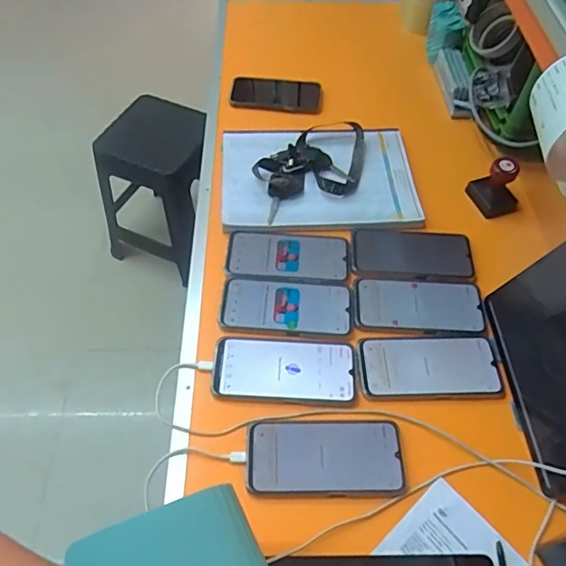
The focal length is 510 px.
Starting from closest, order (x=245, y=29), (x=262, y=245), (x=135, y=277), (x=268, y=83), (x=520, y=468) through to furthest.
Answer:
(x=520, y=468) → (x=262, y=245) → (x=268, y=83) → (x=245, y=29) → (x=135, y=277)

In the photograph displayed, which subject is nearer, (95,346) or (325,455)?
(325,455)

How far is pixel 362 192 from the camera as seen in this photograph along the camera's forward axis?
77.3cm

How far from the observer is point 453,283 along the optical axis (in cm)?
69.5

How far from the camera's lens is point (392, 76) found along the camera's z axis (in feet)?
3.590

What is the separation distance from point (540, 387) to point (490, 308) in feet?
0.422

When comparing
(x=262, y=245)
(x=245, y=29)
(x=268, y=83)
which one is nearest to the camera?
(x=262, y=245)

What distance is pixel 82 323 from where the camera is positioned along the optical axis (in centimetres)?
185.7

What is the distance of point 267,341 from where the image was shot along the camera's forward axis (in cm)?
64.1

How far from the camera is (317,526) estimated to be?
1.719 feet

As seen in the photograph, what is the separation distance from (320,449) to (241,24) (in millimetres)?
889

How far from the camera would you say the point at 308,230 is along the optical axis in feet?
2.429

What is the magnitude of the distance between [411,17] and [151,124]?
74.0 centimetres

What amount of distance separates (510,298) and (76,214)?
1.536m

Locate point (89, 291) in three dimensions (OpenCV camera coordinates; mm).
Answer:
(-681, 30, 1806)

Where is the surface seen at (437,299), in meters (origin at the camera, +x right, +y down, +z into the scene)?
(0.206, 0.022, 0.680)

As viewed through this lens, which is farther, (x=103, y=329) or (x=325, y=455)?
(x=103, y=329)

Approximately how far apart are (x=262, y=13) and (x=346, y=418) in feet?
2.906

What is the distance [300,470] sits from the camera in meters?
0.555

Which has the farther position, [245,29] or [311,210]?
[245,29]

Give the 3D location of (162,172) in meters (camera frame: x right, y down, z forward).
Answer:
(-0.330, -0.303, 1.406)

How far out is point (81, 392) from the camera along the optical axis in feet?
5.969

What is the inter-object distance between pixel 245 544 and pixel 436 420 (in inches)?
11.24
